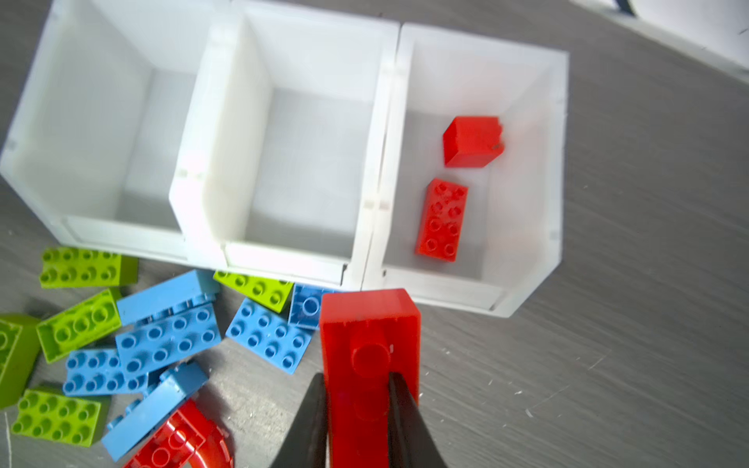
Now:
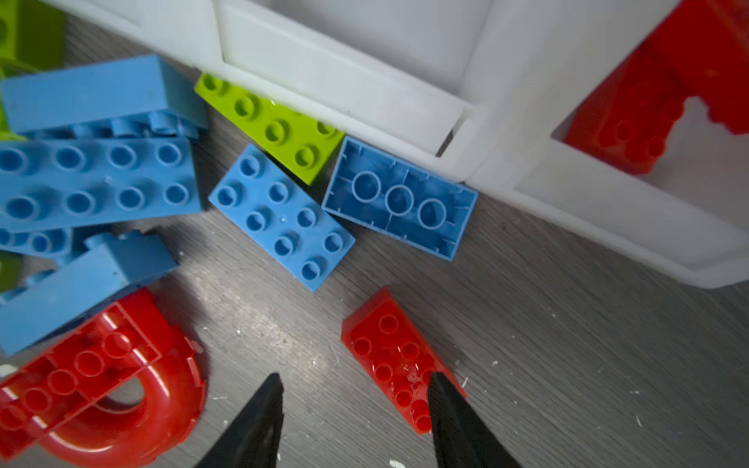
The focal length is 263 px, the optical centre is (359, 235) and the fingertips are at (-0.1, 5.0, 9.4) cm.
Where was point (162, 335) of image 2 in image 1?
[203, 427]
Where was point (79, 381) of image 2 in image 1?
out of view
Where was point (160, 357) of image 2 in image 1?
[204, 442]
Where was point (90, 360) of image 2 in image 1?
[161, 454]
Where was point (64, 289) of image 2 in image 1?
[148, 409]
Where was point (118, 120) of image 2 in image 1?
[176, 306]
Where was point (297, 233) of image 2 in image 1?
[277, 342]
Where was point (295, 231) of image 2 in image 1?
[275, 341]
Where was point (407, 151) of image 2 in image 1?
[326, 285]
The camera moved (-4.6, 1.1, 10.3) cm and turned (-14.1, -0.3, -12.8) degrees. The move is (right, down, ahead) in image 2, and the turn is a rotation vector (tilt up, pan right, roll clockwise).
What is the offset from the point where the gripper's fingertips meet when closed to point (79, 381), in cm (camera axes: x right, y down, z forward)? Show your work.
Match in image 1: out of view, so can't triangulate
Depth by eye ≈ 12.5 cm
Right of the camera ≈ -13.4 cm
Down from the camera ≈ 6.5 cm
From the fingertips = (right, down, depth) − fingertips = (-13.4, 6.5, 12.5) − (-0.1, 5.0, 9.4) = (-13.3, 1.5, 3.1) cm
If I closed now, would that point be between the fingertips? no
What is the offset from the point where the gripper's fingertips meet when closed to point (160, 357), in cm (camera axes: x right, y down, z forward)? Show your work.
Match in image 1: (204, 442)
Lens distortion: small, but non-square pixels can throw off triangulation
Depth by eye ≈ 12.3 cm
Right of the camera ≈ -9.3 cm
Down from the camera ≈ 5.4 cm
From the fingertips = (right, down, depth) − fingertips = (-9.3, 5.4, 12.3) − (-0.1, 5.0, 9.4) = (-9.2, 0.4, 2.9) cm
If I closed now, would that point be between the fingertips? no
